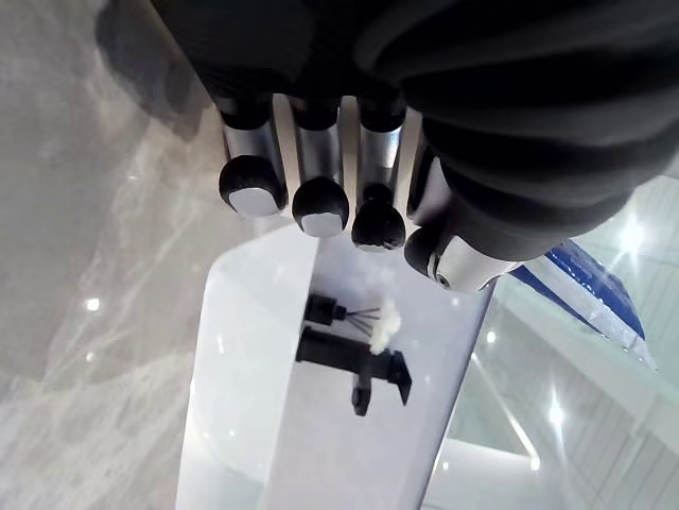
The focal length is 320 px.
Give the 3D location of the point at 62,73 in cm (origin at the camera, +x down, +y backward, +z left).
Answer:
(-6.2, -10.3, 9.4)

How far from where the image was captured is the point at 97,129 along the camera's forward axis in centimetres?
9.0

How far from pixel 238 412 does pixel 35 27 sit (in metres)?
0.449

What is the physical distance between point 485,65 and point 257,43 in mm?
43

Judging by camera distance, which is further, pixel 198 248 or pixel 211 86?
pixel 198 248

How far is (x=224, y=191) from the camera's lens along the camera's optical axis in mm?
102

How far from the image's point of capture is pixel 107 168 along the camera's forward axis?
0.328 ft

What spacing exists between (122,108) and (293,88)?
0.179 ft

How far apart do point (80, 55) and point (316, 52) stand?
3.86 inches

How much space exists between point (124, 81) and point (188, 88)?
0.074 feet

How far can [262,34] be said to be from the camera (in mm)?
60

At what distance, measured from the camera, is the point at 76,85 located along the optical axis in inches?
4.36

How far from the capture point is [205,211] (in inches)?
7.68

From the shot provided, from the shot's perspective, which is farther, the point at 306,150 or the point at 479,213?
the point at 306,150

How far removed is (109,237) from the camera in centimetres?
13.4

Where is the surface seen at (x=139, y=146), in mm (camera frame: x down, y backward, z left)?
(-39, -107, 71)

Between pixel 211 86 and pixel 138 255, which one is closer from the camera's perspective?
pixel 211 86

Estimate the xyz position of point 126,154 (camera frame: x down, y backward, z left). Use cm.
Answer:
(-3.5, -10.4, 7.2)

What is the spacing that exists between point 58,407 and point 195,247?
0.110 metres

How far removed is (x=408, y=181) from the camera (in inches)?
5.65

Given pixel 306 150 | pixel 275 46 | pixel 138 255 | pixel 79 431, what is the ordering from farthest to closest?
pixel 79 431
pixel 138 255
pixel 306 150
pixel 275 46

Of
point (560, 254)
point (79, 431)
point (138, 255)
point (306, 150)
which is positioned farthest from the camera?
point (79, 431)

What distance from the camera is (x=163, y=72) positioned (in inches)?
3.81
